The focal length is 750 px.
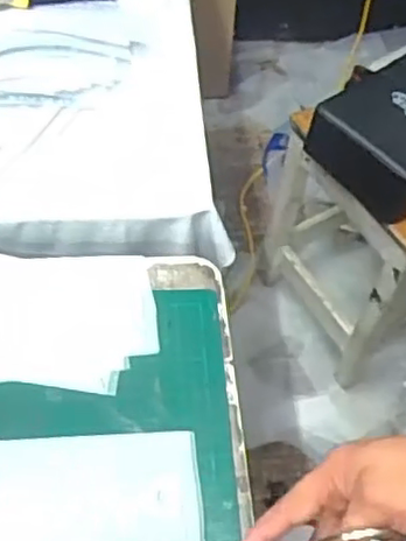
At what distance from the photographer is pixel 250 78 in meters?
1.932

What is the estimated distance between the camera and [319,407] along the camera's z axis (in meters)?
1.427

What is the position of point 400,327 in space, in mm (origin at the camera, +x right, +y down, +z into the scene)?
(369, 103, 1421)

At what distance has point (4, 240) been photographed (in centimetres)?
69.2

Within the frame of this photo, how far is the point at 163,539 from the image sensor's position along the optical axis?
50.3 centimetres

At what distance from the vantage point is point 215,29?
1.806 metres

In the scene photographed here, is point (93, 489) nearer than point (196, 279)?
Yes

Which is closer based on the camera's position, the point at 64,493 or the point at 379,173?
the point at 64,493

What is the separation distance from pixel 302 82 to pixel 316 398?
91.9 centimetres

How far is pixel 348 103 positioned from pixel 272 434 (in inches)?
24.56

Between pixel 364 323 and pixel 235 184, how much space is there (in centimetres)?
56.8

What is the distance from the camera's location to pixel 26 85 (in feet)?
2.383

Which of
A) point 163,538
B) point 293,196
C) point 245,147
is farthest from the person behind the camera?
point 245,147

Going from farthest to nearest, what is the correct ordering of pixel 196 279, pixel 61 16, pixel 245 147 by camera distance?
pixel 245 147 → pixel 61 16 → pixel 196 279

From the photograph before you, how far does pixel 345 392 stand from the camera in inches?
57.04

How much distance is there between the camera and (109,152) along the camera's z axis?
0.723 metres

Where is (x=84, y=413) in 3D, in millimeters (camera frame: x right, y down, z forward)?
(-86, 102, 563)

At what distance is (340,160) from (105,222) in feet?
1.814

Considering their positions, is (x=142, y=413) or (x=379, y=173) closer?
(x=142, y=413)

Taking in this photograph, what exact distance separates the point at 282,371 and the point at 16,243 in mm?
853

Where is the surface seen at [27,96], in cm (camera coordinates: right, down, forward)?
(-17.5, -17.3, 73.0)

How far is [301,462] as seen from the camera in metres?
1.381

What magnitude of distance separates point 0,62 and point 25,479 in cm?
40.0
